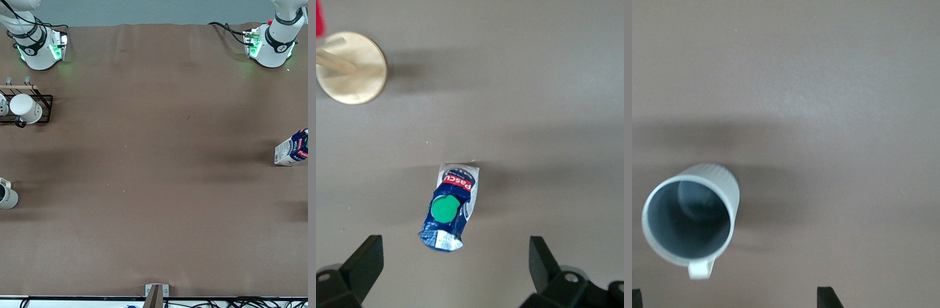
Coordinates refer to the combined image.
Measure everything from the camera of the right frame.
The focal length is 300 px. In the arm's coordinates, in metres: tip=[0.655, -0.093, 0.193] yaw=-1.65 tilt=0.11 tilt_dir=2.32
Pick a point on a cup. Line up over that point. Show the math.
Cup: at (689, 221)
Spot straight below the gripper: (752, 201)
Gap right in the image: about -0.074 m
Gap up in the image: about -0.023 m
Image right, in the arm's axes = (cos(yaw), sin(yaw)) = (cos(-1.65), sin(-1.65)) = (-0.079, -0.997)
Image up, in the arm's axes = (-sin(yaw), cos(yaw)) = (0.997, -0.079)
Move = gap right * image right + gap up * image up = -0.074 * (-0.079, -0.997) + (-0.023) * (0.997, -0.079) = (-0.017, 0.076) m
Target = tip + move = (0.655, -0.093) + (-0.017, 0.076) = (0.638, -0.017) m
Distance to move = sqrt((-0.017)^2 + 0.076^2) = 0.078 m
Lined up before the move (within 0.02 m)? 0.078 >= 0.02, so no
